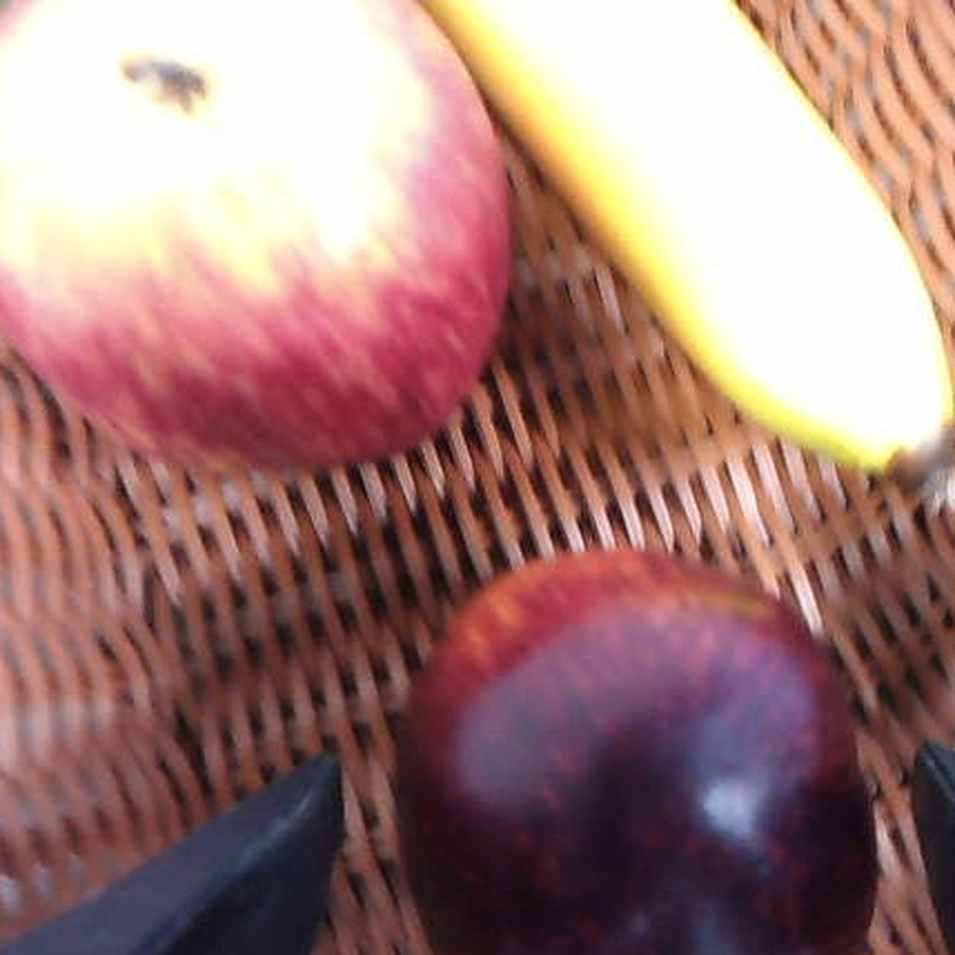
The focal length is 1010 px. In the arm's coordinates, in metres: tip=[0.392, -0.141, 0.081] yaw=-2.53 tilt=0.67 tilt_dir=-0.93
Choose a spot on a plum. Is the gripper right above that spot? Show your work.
Plum: at (637, 804)
Where the gripper would land: (639, 778)
Error right in the picture ≈ 0.000 m
Error up in the picture ≈ -0.004 m
Picture right, in the arm's axes = (cos(yaw), sin(yaw)) = (cos(-2.53), sin(-2.53)) = (-0.819, -0.574)
Picture up, in the arm's axes = (-sin(yaw), cos(yaw)) = (0.574, -0.819)
Move = error right · picture right + error up · picture up = 0.000 · (-0.819, -0.574) + (-0.004) · (0.574, -0.819) = (-0.002, 0.003) m
Target = tip + move = (0.392, -0.141) + (-0.002, 0.003) = (0.390, -0.138) m
Length of the move = √((-0.002)² + 0.003²) = 0.004 m
Lined up (within 0.02 m)? 0.004 < 0.02, so yes
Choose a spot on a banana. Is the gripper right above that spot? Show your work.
Banana: at (726, 223)
Where the gripper would land: (639, 778)
Error right in the picture ≈ 0.013 m
Error up in the picture ≈ 0.076 m
Picture right, in the arm's axes = (cos(yaw), sin(yaw)) = (cos(-2.53), sin(-2.53)) = (-0.819, -0.574)
Picture up, in the arm's axes = (-sin(yaw), cos(yaw)) = (0.574, -0.819)
Move = error right · picture right + error up · picture up = 0.013 · (-0.819, -0.574) + 0.076 · (0.574, -0.819) = (0.033, -0.070) m
Target = tip + move = (0.392, -0.141) + (0.033, -0.070) = (0.425, -0.211) m
Length of the move = √(0.033² + (-0.070)²) = 0.077 m
Lined up (within 0.02 m)? 0.077 ≥ 0.02, so no
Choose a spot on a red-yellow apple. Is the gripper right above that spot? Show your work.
Red-yellow apple: at (225, 212)
Where the gripper would land: (639, 778)
Error right in the picture ≈ -0.045 m
Error up in the picture ≈ 0.060 m
Picture right, in the arm's axes = (cos(yaw), sin(yaw)) = (cos(-2.53), sin(-2.53)) = (-0.819, -0.574)
Picture up, in the arm's axes = (-sin(yaw), cos(yaw)) = (0.574, -0.819)
Move = error right · picture right + error up · picture up = -0.045 · (-0.819, -0.574) + 0.060 · (0.574, -0.819) = (0.071, -0.023) m
Target = tip + move = (0.392, -0.141) + (0.071, -0.023) = (0.463, -0.164) m
Length of the move = √(0.071² + (-0.023)²) = 0.075 m
Lined up (within 0.02 m)? 0.075 ≥ 0.02, so no
